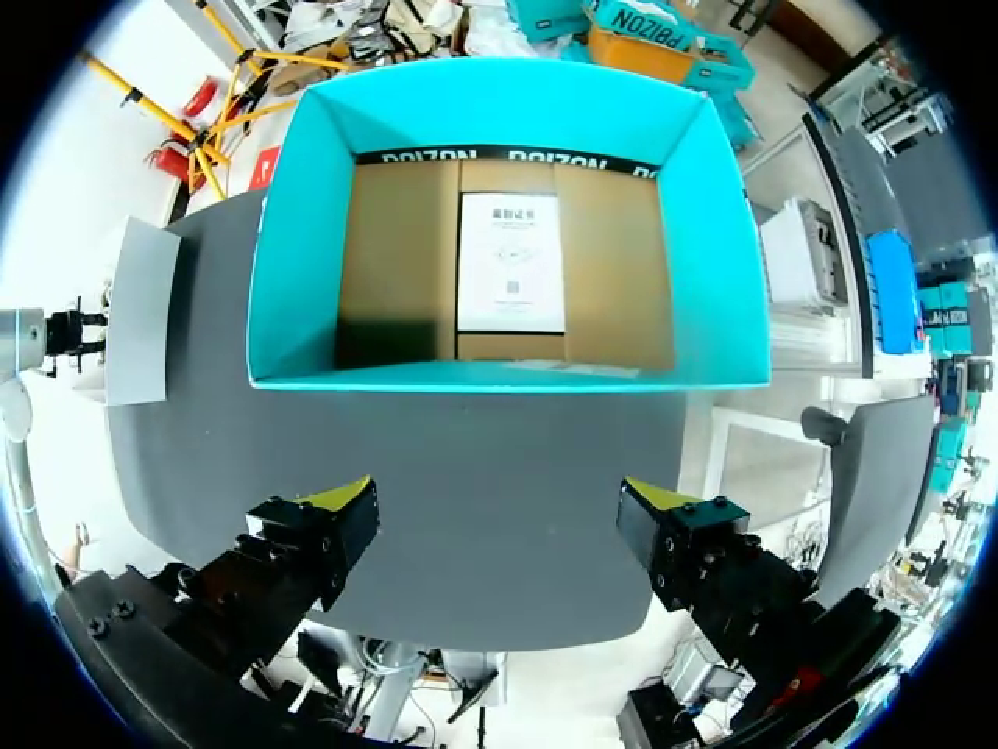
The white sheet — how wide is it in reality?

11.3 cm

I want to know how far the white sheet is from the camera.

34.8 cm

